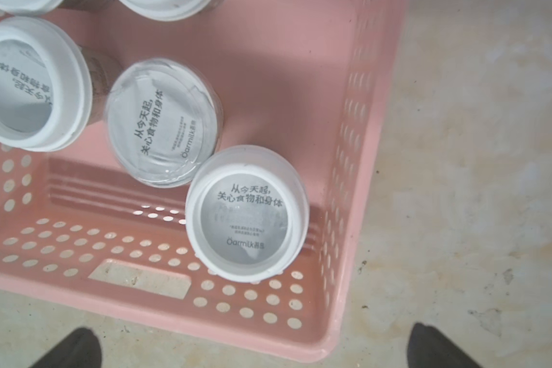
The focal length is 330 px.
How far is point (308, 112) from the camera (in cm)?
23.5
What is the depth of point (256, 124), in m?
0.243
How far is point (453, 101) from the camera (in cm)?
22.2
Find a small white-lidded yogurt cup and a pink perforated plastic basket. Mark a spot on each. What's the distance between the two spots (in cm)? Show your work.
Small white-lidded yogurt cup: at (247, 206), depth ≈ 17.6 cm
Pink perforated plastic basket: at (292, 51), depth ≈ 22.7 cm
Offset across the image ≈ 9.7 cm
Depth offset = 22.7 − 17.6 = 5.1 cm
Straight-line distance = √(offset across the image² + depth offset²) = √(9.7² + 5.1²) = 11.0 cm
